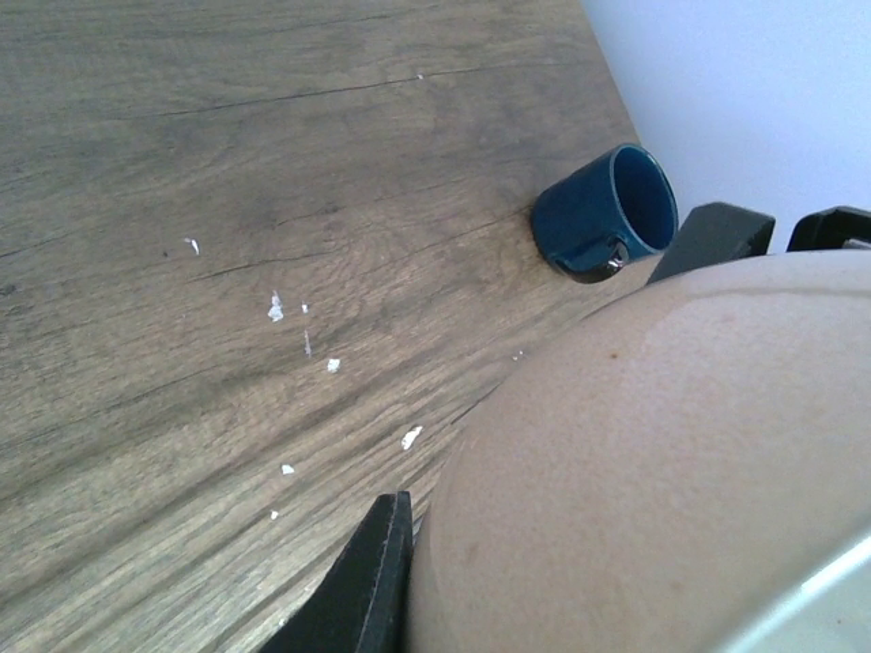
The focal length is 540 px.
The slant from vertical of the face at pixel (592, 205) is 3°.
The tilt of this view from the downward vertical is 40°.
